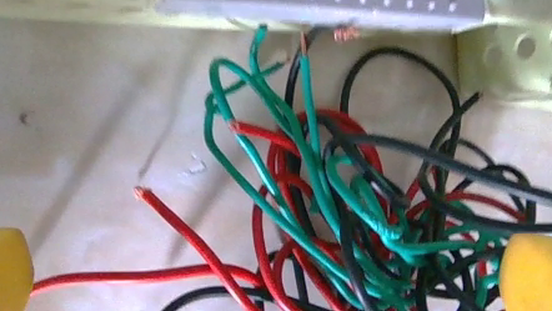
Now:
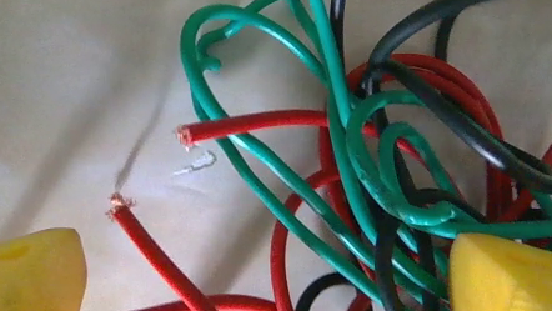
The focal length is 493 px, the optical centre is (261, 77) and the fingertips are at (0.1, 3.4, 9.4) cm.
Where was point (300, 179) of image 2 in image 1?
[272, 178]
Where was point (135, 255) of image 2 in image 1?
[151, 230]
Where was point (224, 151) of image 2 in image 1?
[216, 163]
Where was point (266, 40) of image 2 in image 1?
[245, 87]
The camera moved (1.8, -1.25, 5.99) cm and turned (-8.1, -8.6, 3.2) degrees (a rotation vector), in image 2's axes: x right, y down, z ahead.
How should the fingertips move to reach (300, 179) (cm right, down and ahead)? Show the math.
Same point in image 1: (272, 178)
Lens distortion: small
With the camera's turn undone = (272, 178) rotated by (8.1, 8.6, -3.2) degrees = (350, 105)
Shift in y = 105 - 179 = -74 px
Pixels from centre = 105 - 77 = 28 px
Depth = (focal length × move down - pixels from centre × move ahead) / shift = (493 × (-1.25) - 28 × 5.99) / (-74) = (-616.25 - 167.72) / (-74) = -783.97 / (-74) = 10.6 cm
Right of the camera = (x - centre x) × depth / focal length = (300 - 261) × 10.6 / 493 = 0.8 cm
Down from the camera = (y - centre y) × depth / focal length = (179 - 77) × 10.6 / 493 = 2.2 cm
Offset = (right, down, depth) - fingertips = (0.8, 2.2, 10.6) - (0.1, 3.4, 9.4) = (0.7, -1.2, 1.2) cm
Between the fingers? no
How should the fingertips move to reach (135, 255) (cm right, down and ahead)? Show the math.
Same point in image 1: (151, 230)
Lens distortion: small
With the camera's turn undone = (151, 230) rotated by (8.1, 8.6, -3.2) degrees = (235, 158)
Shift in x = 235 - 135 = 100 px
Pixels from centre = 235 - 261 = -26 px
Depth = (focal length × move right - pixels from centre × move ahead) / shift = (493 × 1.8 - (-26) × 5.99) / 100 = (887.4 - (-155.74)) / 100 = 1043.14 / 100 = 10.4 cm
Right of the camera = (x - centre x) × depth / focal length = (135 - 261) × 10.4 / 493 = -2.7 cm
Down from the camera = (y - centre y) × depth / focal length = (255 - 77) × 10.4 / 493 = 3.8 cm
Offset = (right, down, depth) - fingertips = (-2.7, 3.8, 10.4) - (0.1, 3.4, 9.4) = (-2.8, 0.4, 1.0) cm
Between the fingers? maybe
